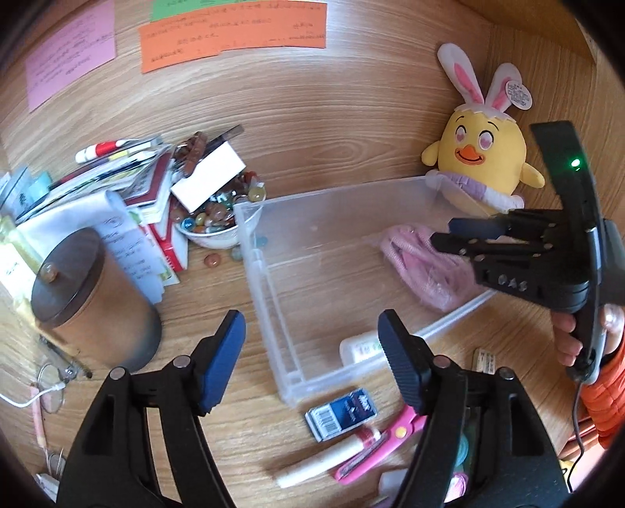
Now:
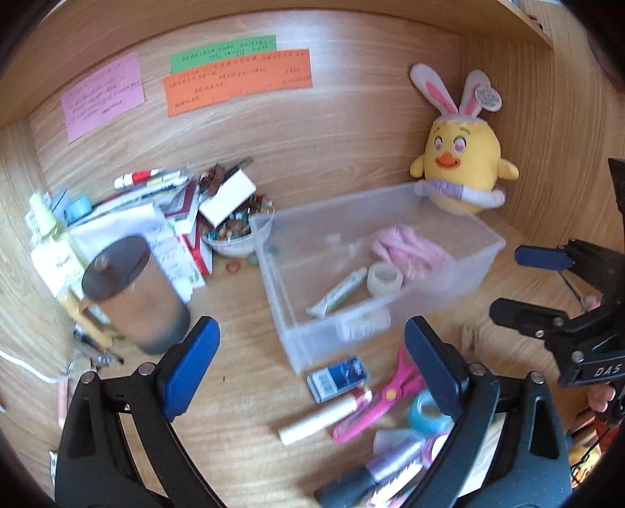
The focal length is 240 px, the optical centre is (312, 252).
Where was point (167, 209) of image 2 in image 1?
[129, 194]
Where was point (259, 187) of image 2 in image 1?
[248, 162]
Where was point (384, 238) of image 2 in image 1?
[396, 238]
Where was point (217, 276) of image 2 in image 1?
[193, 270]
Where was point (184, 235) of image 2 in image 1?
[151, 225]
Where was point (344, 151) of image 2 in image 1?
[353, 126]
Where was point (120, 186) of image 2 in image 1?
[83, 161]
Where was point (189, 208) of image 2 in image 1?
[157, 192]
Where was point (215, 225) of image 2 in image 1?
[191, 210]
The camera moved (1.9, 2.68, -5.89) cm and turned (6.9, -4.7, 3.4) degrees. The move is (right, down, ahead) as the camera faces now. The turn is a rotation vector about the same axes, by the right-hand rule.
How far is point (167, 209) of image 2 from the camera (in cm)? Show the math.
In image 1: (129, 194)
Lens distortion: too large to triangulate
Estimated depth: about 22.8 cm
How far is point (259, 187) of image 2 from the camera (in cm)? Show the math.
In image 1: (248, 162)
Lens distortion: too large to triangulate
Estimated depth: about 36.1 cm
